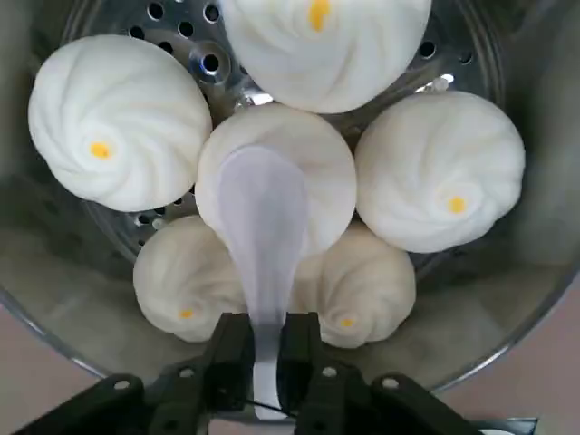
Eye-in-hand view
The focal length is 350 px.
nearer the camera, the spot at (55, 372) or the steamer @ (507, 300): steamer @ (507, 300)
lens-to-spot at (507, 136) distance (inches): 6
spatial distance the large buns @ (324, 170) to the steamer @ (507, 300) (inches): 4
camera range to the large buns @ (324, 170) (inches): 6
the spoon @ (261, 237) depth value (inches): 5
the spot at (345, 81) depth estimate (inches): 5
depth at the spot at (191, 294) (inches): 7
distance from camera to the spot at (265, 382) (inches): 6
